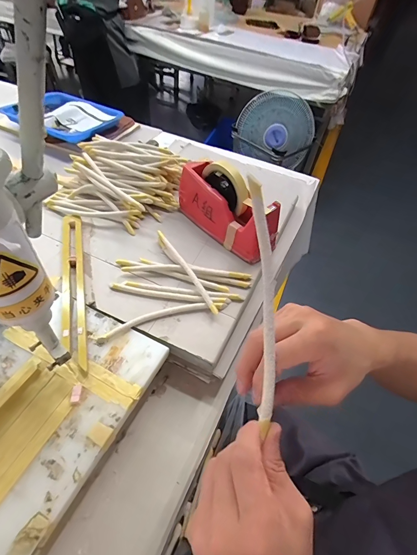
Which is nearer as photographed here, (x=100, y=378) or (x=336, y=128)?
(x=100, y=378)

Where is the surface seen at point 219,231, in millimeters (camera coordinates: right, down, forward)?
(19, -81, 537)

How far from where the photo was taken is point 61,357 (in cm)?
35.2

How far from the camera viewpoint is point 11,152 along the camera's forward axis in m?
0.797

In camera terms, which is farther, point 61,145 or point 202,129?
point 202,129

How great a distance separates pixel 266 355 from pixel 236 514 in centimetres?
10.5

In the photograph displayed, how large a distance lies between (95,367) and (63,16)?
5.937ft

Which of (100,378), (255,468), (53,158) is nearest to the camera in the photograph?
(255,468)

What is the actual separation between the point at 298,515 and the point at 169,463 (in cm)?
21.7

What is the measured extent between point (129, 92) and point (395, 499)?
2.117 m

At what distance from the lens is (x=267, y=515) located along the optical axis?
0.188 m

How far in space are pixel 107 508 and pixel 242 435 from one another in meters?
0.237

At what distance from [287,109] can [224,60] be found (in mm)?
496

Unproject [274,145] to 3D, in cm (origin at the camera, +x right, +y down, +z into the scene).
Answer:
(34.8, -70.0, 161.1)

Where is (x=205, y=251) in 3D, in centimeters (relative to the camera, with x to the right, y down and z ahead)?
(-0.5, -4.7, 54.6)

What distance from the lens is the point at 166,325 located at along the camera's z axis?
1.448ft

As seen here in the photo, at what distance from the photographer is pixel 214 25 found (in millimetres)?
1670

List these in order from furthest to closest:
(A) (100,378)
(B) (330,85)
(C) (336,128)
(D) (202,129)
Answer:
(D) (202,129)
(C) (336,128)
(B) (330,85)
(A) (100,378)

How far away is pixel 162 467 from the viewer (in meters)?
0.379

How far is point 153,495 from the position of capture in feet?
1.182

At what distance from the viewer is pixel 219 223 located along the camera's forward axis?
0.525m

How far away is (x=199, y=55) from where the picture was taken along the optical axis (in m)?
1.687

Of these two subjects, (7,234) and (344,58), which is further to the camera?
(344,58)
